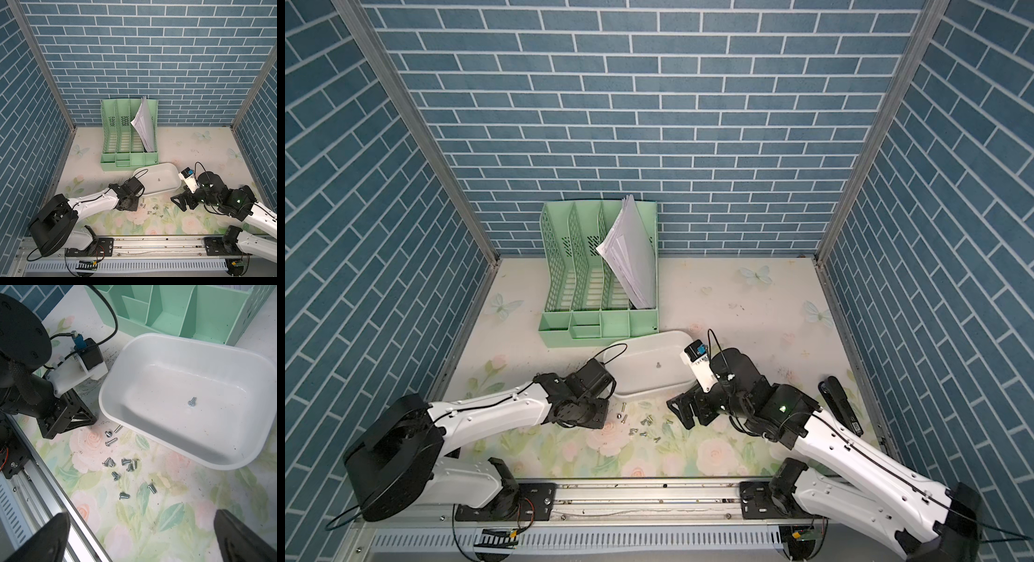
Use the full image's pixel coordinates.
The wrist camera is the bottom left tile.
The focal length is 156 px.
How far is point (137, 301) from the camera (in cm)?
31.8
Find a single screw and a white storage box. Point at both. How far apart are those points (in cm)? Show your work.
Single screw: pixel (192, 402), depth ≈ 28.1 cm
White storage box: pixel (201, 344), depth ≈ 24.3 cm
Offset across the image ≈ 7.7 cm
Depth offset = 28.1 - 24.3 = 3.8 cm
Total distance = √(offset across the image² + depth offset²) = √(7.7² + 3.8²) = 8.6 cm
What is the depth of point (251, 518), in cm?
21.5
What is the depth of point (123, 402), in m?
0.33
